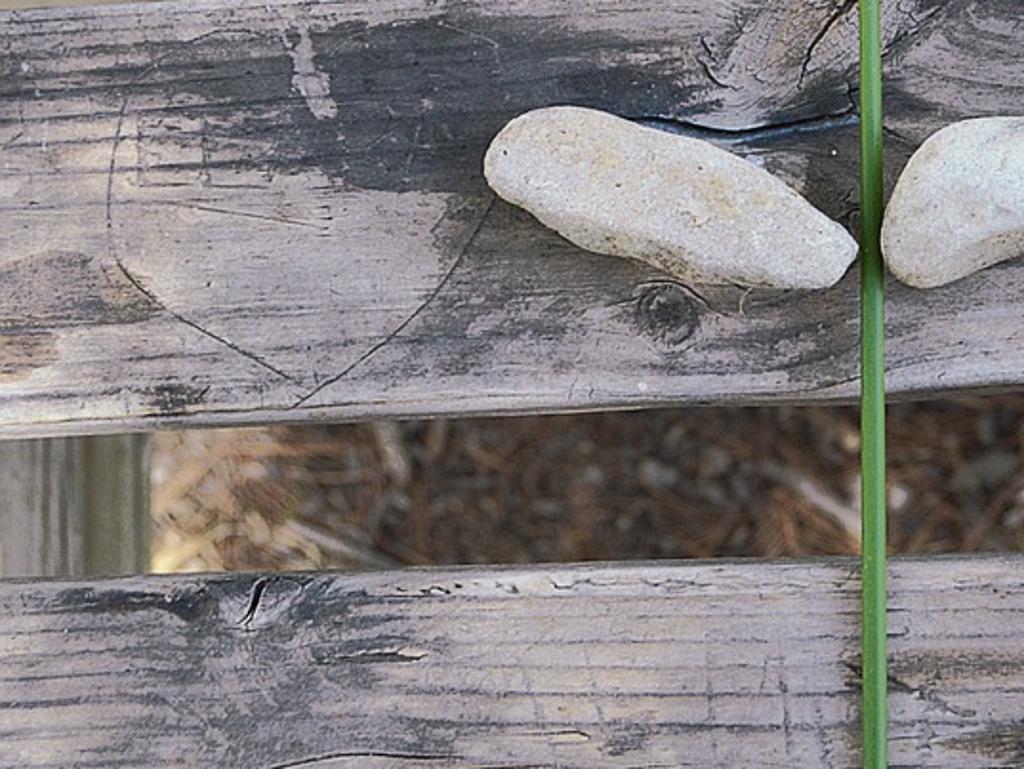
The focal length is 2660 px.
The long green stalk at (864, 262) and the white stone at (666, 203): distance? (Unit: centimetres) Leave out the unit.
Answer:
4.2
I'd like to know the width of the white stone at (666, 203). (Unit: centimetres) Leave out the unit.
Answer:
2.6
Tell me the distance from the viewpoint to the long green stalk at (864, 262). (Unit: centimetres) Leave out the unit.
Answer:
53.5
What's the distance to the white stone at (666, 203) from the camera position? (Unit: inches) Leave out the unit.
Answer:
20.7
